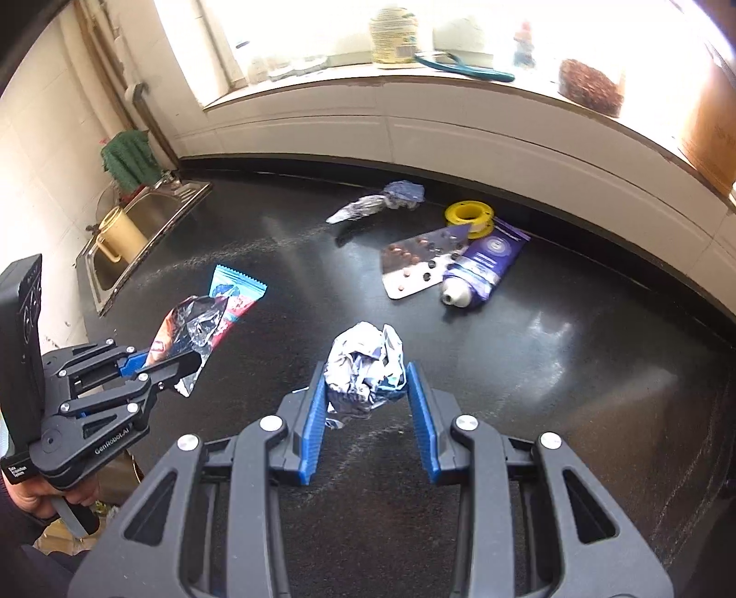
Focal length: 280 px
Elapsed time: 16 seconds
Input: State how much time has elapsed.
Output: 16 seconds
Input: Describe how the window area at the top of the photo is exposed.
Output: very bright, overexposed
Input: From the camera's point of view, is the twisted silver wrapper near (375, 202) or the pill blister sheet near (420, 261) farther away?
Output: twisted silver wrapper
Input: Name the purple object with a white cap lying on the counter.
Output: a squeeze tube
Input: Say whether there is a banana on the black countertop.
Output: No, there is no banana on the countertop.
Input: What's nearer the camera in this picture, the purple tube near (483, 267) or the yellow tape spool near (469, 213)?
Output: purple tube
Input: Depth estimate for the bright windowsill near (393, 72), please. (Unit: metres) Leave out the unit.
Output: 0.253
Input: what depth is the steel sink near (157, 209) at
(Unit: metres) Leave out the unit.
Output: 0.582
